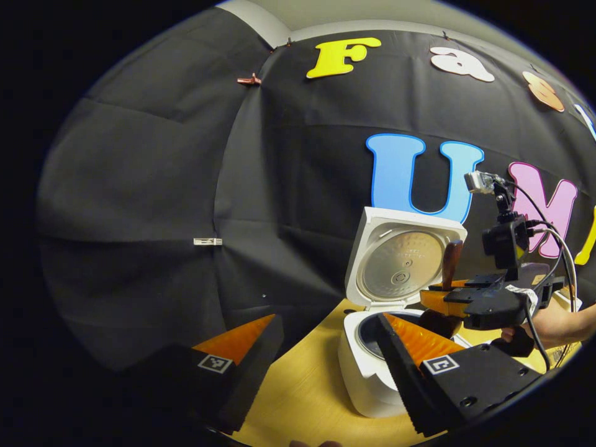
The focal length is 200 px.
Q: Out of the point at 229,135 and the point at 457,175, which is closer in?
A: The point at 457,175 is the nearer one.
Q: So how far away from us is the point at 237,297 in this picture? A rough figure will do.
A: The point at 237,297 sits about 69 centimetres away.
Q: Estimate the extra distance from the camera to the point at 235,244 compared with the point at 380,308. A rough figure will do.
A: The point at 235,244 is farther by 27 centimetres.
Q: How far is the point at 311,318 located from the point at 229,135? A rough figure will do.
A: Estimated: 88 centimetres.
Q: what depth is the point at 331,234 at
A rough figure will do.
A: About 62 centimetres from the camera.
Q: Tell me the distance from the viewpoint to the point at 311,318. A rough figure will do.
A: Depth: 76 centimetres.
Q: how far is the point at 237,297 from the point at 380,308 in real life
A rough figure will do.
A: Looks like 52 centimetres.
